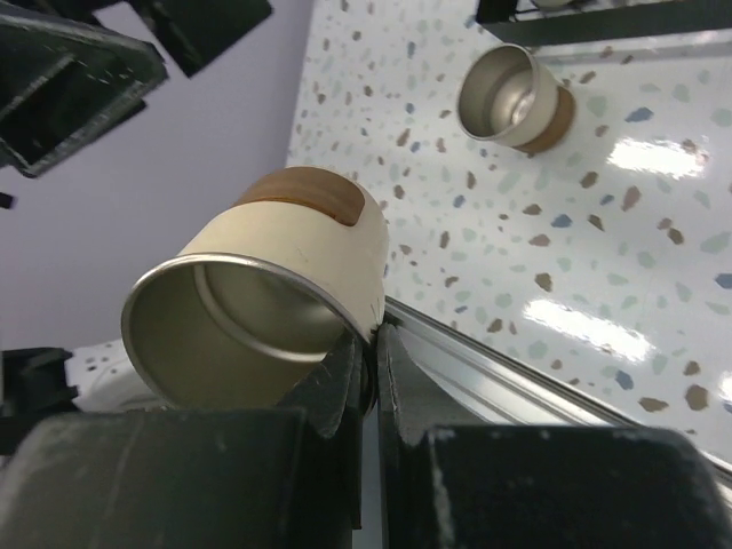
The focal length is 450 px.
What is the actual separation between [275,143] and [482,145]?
442 mm

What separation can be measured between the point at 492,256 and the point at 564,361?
0.124 metres

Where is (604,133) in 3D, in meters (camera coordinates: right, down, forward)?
(0.196, -0.126, 0.380)

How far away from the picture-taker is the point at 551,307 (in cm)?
41.3

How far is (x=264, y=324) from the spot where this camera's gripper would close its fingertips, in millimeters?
50

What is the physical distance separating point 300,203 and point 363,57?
55.8 cm

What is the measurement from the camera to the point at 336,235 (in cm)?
13.7

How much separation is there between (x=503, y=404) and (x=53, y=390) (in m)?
0.448

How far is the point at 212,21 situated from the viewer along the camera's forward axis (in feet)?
0.815

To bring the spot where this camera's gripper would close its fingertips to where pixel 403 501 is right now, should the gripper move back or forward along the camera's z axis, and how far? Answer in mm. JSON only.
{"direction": "back", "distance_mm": 93}

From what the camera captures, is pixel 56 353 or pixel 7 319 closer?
pixel 56 353

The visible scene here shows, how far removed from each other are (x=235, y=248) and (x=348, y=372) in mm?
45

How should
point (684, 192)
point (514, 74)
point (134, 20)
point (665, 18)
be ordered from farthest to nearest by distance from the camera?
point (134, 20) → point (514, 74) → point (684, 192) → point (665, 18)

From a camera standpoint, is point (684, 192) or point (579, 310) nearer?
point (684, 192)

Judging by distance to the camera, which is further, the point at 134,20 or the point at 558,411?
the point at 134,20

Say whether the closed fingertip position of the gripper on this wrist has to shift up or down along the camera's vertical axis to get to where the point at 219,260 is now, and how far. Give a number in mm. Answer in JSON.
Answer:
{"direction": "up", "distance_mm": 23}

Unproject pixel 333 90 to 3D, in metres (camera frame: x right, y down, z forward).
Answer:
(-0.062, -0.285, 0.671)

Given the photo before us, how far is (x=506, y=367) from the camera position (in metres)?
0.445

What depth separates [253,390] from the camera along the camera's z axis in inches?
6.50

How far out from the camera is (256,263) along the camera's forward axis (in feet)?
0.367

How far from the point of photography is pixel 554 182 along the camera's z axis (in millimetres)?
413

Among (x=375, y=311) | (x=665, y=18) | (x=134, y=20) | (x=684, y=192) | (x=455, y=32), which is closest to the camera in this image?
(x=375, y=311)

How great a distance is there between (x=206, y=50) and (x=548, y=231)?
315mm

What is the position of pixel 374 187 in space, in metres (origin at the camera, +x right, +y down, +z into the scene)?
(-0.001, -0.125, 0.598)

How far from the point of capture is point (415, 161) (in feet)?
1.786

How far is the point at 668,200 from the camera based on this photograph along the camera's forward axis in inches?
13.54

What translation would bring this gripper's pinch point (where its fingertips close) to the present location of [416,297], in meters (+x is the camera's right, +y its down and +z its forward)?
(0.051, 0.002, 0.389)
